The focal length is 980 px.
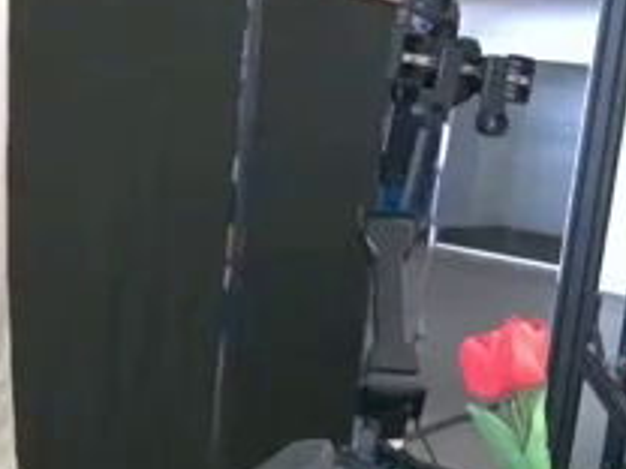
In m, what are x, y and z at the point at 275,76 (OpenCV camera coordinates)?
(-0.104, -0.473, 3.036)

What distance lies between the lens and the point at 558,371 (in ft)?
3.464

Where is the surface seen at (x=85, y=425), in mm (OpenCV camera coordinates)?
(-613, 527, 2707)

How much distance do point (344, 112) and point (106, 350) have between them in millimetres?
1145

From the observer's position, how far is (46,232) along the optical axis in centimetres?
253.7

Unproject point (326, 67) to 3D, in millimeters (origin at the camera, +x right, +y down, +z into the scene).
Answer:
(54, -531, 3205)

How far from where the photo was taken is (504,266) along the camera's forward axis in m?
5.215

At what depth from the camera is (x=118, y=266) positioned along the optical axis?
2716 mm

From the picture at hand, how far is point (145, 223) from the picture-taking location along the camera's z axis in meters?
2.765

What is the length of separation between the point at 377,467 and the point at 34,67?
1.589 m

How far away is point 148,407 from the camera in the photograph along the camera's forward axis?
285.9cm

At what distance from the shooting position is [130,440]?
9.282ft

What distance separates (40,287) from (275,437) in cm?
109.2

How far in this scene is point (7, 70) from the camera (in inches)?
94.39

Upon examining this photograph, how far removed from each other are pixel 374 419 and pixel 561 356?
0.882ft

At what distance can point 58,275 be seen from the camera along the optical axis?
8.456 feet
